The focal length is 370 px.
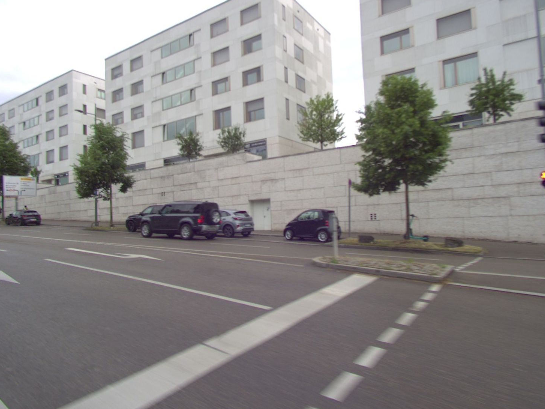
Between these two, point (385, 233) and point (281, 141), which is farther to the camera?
point (281, 141)

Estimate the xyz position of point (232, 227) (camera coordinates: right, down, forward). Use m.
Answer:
(-2.16, 1.19, 20.06)

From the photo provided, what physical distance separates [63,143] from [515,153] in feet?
177

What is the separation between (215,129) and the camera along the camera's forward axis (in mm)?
36951

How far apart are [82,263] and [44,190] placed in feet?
139

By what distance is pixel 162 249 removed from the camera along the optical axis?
14.2 meters

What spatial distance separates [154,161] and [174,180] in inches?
407

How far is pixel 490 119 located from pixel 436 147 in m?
6.73

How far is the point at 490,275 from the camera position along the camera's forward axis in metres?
7.98

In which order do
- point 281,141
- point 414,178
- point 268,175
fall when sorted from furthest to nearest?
point 281,141 → point 268,175 → point 414,178

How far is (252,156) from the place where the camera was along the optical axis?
96.0 ft

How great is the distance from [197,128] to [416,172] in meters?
27.5

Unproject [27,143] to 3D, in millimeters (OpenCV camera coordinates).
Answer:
(-40326, -9713, 59797)

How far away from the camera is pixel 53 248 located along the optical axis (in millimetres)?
14048

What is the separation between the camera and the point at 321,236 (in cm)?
1800

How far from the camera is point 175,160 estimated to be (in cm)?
4001

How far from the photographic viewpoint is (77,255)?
11.4 metres

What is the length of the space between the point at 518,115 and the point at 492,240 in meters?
8.84

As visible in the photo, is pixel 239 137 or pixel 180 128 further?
pixel 180 128

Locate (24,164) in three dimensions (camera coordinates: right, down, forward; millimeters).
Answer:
(-26616, -4141, 39043)

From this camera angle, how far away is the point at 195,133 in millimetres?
38377

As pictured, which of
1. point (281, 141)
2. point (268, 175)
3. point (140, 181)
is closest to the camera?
point (268, 175)

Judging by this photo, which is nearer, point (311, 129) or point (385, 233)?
point (385, 233)
